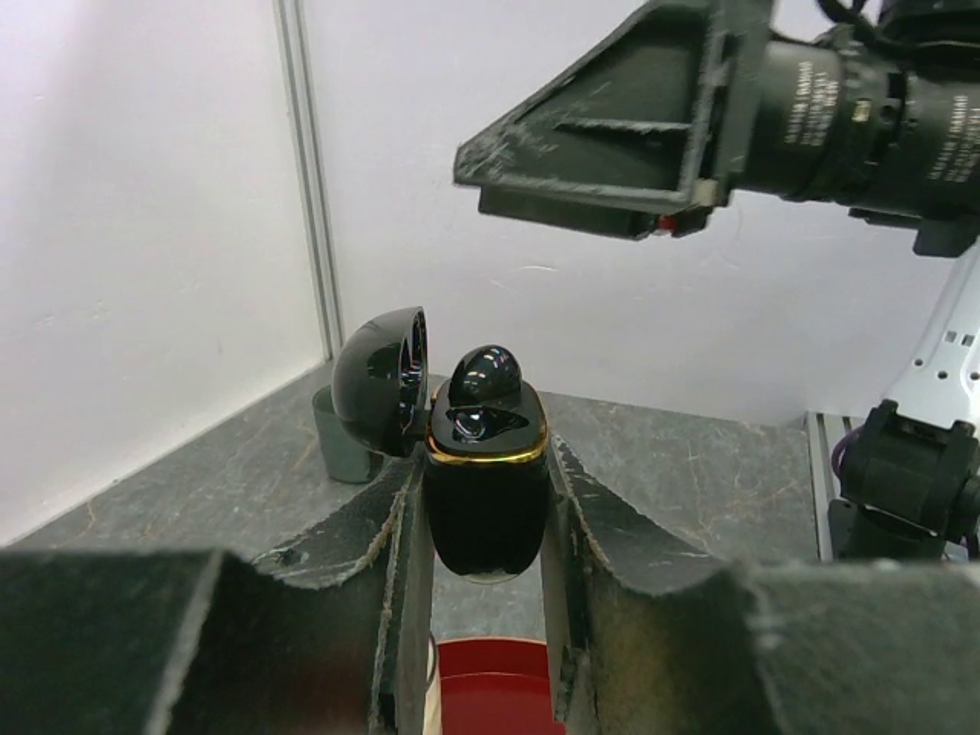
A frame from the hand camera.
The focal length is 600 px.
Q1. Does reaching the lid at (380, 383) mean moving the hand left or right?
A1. left

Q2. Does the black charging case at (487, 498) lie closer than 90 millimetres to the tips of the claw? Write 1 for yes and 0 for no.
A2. 1

